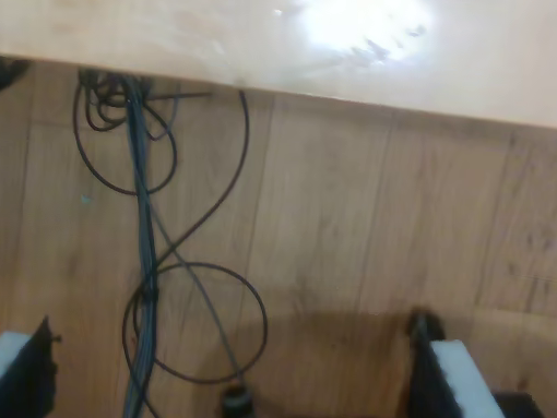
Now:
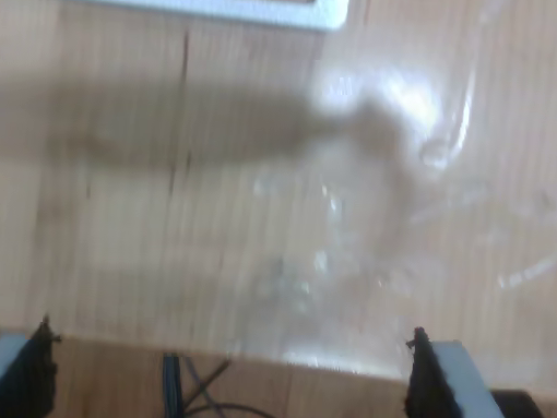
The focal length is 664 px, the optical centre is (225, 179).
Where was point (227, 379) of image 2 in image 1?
[195, 240]
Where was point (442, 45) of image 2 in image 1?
out of view
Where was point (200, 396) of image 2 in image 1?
[171, 255]
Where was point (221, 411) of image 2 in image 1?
[190, 269]
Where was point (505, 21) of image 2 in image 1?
out of view
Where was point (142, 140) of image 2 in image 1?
out of view
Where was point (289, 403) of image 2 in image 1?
[249, 260]
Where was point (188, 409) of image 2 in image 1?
[161, 267]
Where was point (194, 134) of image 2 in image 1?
out of view
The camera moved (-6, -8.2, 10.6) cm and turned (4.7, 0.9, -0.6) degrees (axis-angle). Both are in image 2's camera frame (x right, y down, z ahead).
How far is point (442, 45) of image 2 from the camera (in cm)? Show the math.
Same point in image 1: out of view, so can't triangulate
Depth by eye ≈ 21.9 cm
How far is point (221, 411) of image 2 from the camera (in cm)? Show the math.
Same point in image 1: (190, 269)
Lens distortion: small
With the camera's turn undone = (190, 269) rotated by (-4.7, -0.9, 0.6) degrees = (178, 325)
Disparity in y = 325 − 411 = -86 px
Pixels from centre = 325 − 179 = 146 px
Depth = (focal length × move down − pixels from centre × move ahead) / disparity = (664 × (-8.2) − 146 × 10.6) / (-86) = (-5444.8 − 1547.6) / (-86) = -6992.4 / (-86) = 81.3 cm
